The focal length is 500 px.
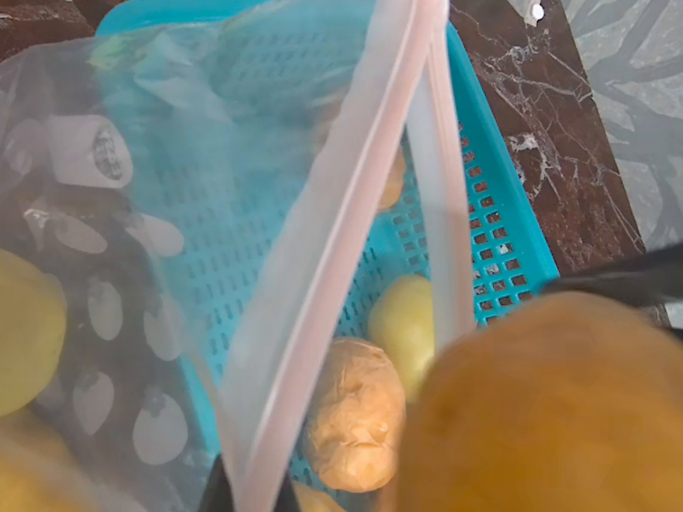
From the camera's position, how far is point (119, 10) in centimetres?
20.6

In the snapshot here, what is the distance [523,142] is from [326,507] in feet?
1.450

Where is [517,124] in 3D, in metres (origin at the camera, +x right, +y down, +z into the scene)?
(0.188, -0.141, 0.592)

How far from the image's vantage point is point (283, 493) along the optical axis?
0.083 meters

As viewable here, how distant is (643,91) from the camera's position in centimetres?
74.7

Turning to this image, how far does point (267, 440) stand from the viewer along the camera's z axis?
0.077m

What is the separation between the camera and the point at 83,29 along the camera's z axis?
11.67 inches

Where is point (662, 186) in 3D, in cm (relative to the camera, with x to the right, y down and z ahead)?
(40.8, -9.2, 74.3)

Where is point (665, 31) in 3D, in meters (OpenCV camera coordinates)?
(0.414, -0.281, 0.721)

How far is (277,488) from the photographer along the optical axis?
0.079 metres

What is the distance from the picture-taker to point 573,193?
63.0 centimetres

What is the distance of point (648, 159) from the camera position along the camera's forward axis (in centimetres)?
75.2

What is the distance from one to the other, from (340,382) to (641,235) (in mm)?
611

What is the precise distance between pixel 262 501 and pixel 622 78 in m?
0.835

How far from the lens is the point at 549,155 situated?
0.618 meters
